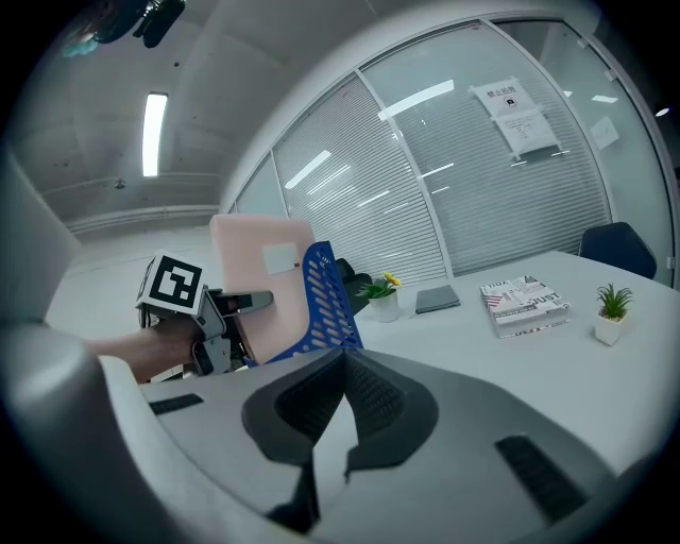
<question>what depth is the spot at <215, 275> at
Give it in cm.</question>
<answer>254.4 centimeters</answer>
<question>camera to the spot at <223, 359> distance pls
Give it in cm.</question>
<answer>16.5 centimeters</answer>
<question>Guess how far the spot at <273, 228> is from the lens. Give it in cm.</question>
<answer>30.6 centimeters</answer>
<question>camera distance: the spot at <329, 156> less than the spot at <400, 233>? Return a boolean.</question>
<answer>false</answer>
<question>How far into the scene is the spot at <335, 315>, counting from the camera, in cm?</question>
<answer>36.8 centimeters</answer>
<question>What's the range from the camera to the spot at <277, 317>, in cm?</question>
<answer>26.5 centimeters</answer>
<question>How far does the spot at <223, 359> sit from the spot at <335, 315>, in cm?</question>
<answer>24.5 centimeters</answer>
